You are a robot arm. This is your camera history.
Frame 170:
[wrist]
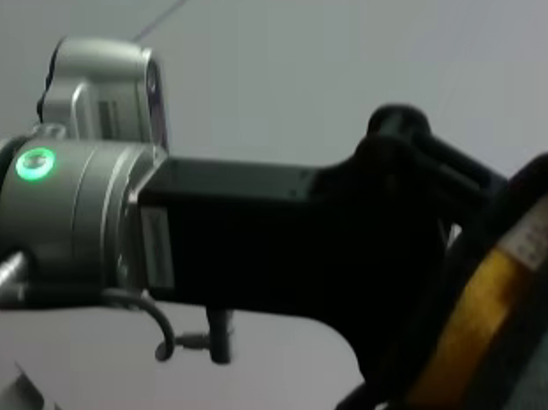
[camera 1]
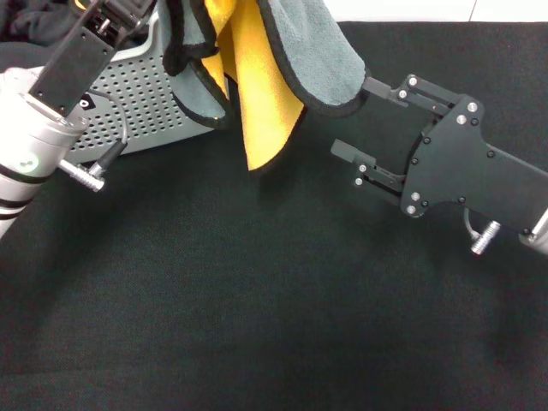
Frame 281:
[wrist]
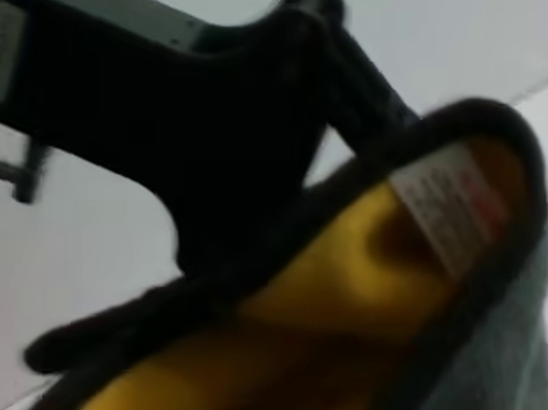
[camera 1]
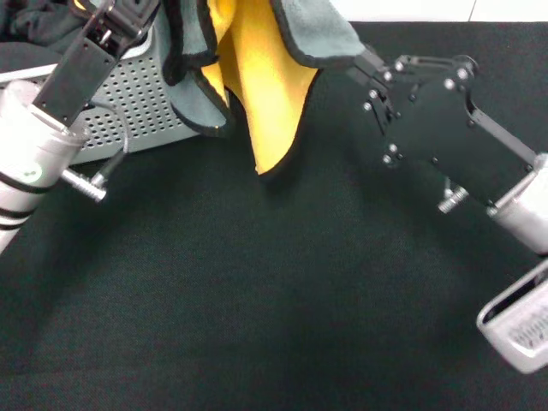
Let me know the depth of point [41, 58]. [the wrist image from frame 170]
Roughly 27.0 inches.

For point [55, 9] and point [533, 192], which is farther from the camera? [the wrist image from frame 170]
Point [55, 9].

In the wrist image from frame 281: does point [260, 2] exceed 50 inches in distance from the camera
No.

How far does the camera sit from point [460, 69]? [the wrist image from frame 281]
Roughly 37.2 inches.

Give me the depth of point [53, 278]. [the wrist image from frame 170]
Roughly 13.0 inches.

